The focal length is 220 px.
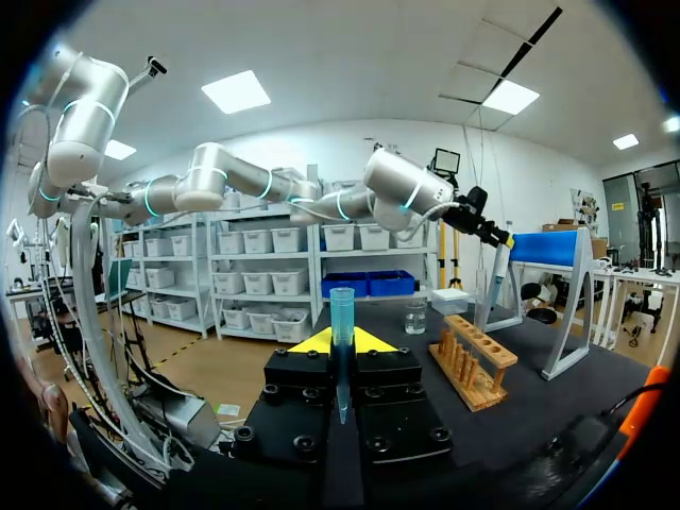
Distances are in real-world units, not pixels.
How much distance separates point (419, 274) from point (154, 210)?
8.335 feet

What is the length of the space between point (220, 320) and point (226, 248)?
2.869 feet

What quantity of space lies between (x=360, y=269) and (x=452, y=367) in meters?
2.24

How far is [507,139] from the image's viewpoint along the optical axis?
2.48m

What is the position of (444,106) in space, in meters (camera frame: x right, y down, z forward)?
(1.220, -1.719, 2.142)

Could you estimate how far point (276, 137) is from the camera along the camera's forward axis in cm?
263.1

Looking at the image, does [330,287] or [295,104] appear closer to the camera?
[330,287]

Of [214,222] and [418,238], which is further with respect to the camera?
[214,222]

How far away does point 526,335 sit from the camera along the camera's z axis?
41.2 cm

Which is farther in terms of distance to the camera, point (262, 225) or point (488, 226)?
point (262, 225)

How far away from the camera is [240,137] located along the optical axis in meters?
2.66

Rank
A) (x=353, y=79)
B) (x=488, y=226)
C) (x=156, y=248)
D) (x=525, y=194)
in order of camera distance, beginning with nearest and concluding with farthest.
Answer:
(x=488, y=226) → (x=353, y=79) → (x=156, y=248) → (x=525, y=194)

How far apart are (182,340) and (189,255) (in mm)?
1011

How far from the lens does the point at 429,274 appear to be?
2421 mm

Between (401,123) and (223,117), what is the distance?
7.477ft

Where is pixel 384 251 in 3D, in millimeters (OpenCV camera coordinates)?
(351, 31, 1976)

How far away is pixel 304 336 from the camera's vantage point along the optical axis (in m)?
2.02

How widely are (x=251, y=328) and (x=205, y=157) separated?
2180 millimetres

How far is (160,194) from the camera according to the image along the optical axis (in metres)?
0.47

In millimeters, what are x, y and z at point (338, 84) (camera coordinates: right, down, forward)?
(-63, -1677, 1861)

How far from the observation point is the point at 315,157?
2.60 metres

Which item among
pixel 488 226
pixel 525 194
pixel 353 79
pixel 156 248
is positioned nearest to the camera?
pixel 488 226

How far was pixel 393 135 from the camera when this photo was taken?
255.2 cm
